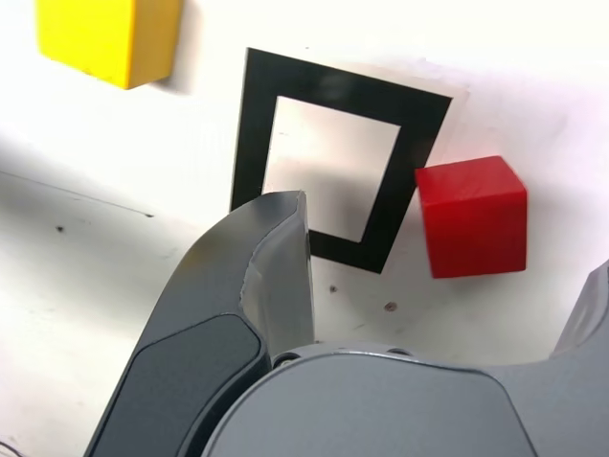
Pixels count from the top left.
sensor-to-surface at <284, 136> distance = 193 millimeters
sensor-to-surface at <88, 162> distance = 224 millimeters
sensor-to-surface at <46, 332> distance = 328 millimeters
